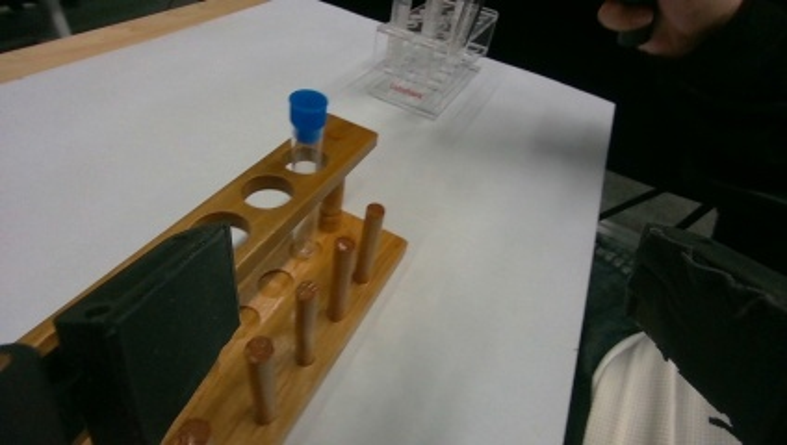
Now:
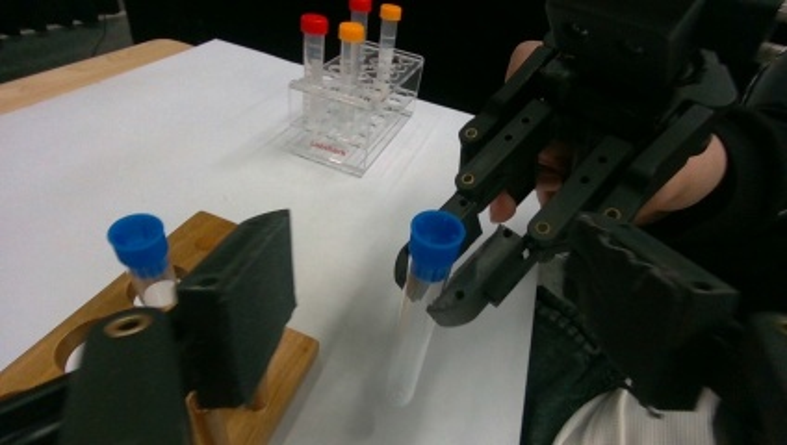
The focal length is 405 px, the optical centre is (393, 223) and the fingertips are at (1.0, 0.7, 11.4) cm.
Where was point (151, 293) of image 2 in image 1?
[300, 165]
